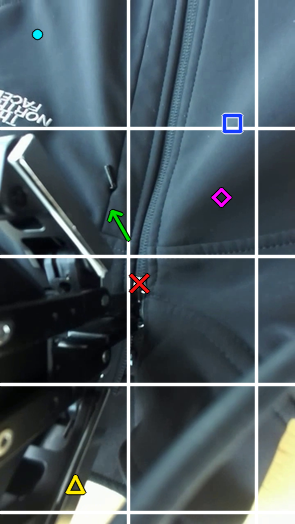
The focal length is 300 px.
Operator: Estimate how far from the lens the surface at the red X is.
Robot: 174 mm
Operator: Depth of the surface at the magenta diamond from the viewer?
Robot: 162 mm
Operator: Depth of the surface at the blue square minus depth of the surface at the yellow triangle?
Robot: 56 mm
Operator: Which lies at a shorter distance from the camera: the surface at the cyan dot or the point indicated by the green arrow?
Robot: the point indicated by the green arrow
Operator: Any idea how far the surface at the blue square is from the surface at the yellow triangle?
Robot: 181 mm
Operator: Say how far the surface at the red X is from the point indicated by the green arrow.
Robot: 47 mm
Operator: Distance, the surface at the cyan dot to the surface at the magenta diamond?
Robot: 187 mm
